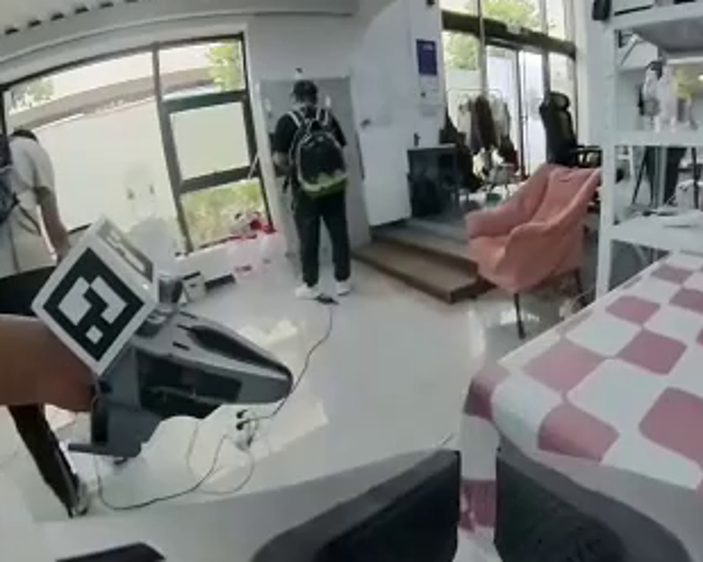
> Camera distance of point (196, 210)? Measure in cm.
Its depth is about 386.8 cm.
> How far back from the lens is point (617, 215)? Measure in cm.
Depth: 105.7 cm.
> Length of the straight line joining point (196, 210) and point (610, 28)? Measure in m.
The distance is about 3.976 m.
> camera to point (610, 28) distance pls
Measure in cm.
Depth: 79.0 cm.
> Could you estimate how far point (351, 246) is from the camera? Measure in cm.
About 379.6 cm.
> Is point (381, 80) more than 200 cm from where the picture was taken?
Yes
